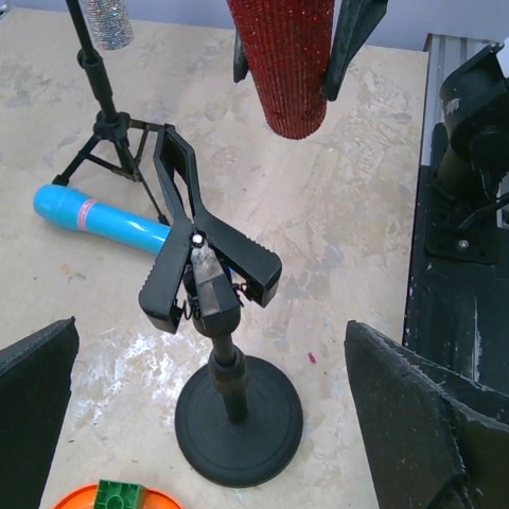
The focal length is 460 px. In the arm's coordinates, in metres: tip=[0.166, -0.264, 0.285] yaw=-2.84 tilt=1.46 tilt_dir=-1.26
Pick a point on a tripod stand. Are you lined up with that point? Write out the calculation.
Tripod stand: at (113, 122)
Where the gripper would land if lowered vertically: (249, 477)
Gap right in the picture ≈ -0.129 m
Gap up in the picture ≈ 0.320 m
Picture right, in the arm's axes = (cos(yaw), sin(yaw)) = (cos(-2.84), sin(-2.84)) = (-0.955, -0.297)
Picture up, in the arm's axes = (-sin(yaw), cos(yaw)) = (0.297, -0.955)
Move = gap right × picture right + gap up × picture up = -0.129 × (-0.955, -0.297) + 0.320 × (0.297, -0.955) = (0.218, -0.267) m
New position = tip + move = (0.166, -0.264) + (0.218, -0.267) = (0.384, -0.531) m
Length of the move = √(0.218² + (-0.267)²) = 0.345 m
Lined up (within 0.02 m)? 0.345 ≥ 0.02, so no
